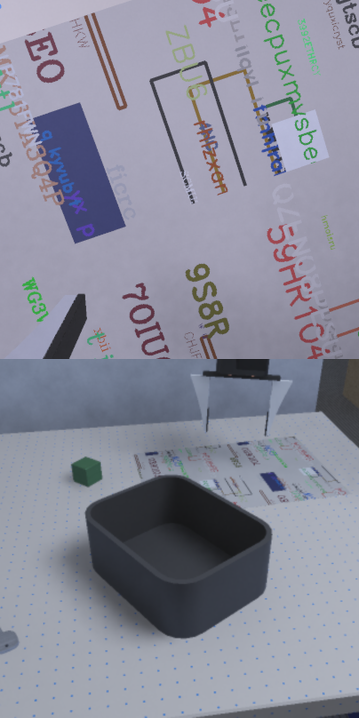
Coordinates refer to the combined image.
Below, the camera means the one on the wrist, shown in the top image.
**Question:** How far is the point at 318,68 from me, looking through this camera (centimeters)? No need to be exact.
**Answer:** Depth: 17 centimeters.

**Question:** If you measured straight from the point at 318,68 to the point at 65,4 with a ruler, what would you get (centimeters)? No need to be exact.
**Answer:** Around 11 centimeters, point to point.

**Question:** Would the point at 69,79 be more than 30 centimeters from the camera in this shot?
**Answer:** No

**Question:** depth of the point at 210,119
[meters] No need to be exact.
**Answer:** The camera is 0.18 meters from the point at 210,119.

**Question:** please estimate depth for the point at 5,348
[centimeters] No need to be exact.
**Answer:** Approximately 19 centimeters.

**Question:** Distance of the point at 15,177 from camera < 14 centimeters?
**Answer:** No

